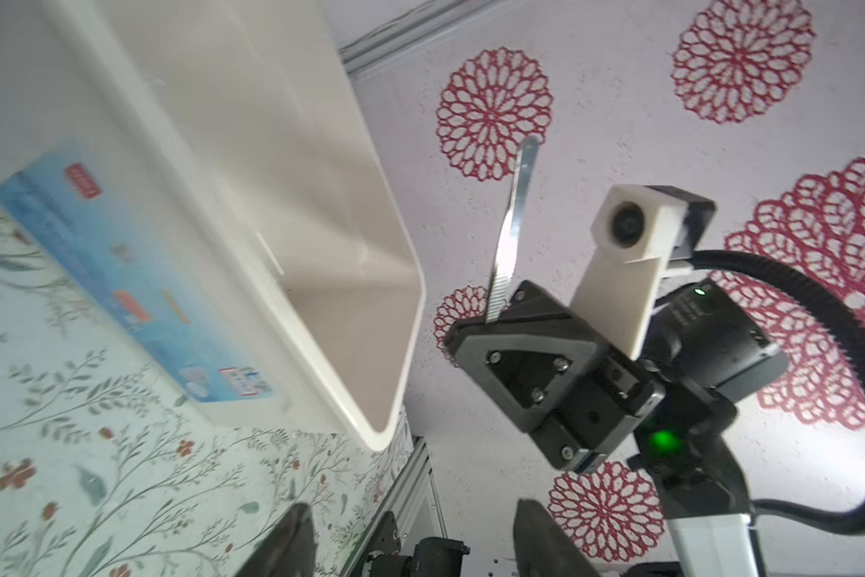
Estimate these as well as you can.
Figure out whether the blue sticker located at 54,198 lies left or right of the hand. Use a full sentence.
To bring the tool in line with the blue sticker located at 54,198, nudge it left.

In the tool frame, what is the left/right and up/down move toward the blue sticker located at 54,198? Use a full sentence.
The alignment correction needed for the blue sticker located at 54,198 in the gripper's own frame is 7.9 inches left and 2.1 inches up.

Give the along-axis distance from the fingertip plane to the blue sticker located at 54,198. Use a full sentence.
The along-axis distance from the fingertips to the blue sticker located at 54,198 works out to 5.8 inches.

